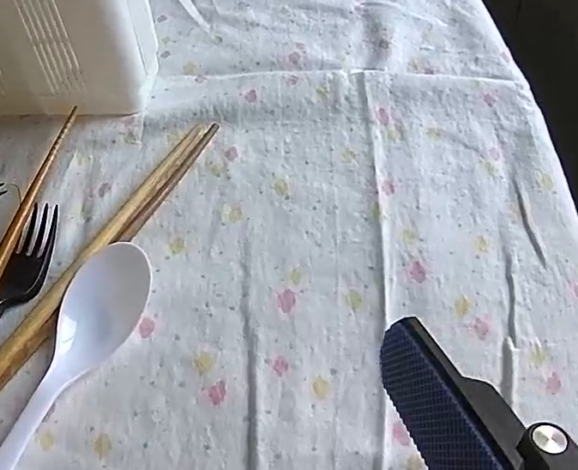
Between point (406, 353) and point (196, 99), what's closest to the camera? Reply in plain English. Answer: Between point (406, 353) and point (196, 99), the one more in the foreground is point (406, 353).
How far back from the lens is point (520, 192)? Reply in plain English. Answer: The distance from the camera to point (520, 192) is 25.8 centimeters.
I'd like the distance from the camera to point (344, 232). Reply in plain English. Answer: Seen from the camera, point (344, 232) lies at a depth of 24.8 centimeters.
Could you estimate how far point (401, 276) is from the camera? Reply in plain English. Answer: The depth of point (401, 276) is 23.3 centimeters.
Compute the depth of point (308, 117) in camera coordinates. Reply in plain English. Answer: From the lens, point (308, 117) is about 29.2 centimeters away.
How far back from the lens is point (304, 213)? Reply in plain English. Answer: Point (304, 213) lies at roughly 25.5 centimeters from the camera.
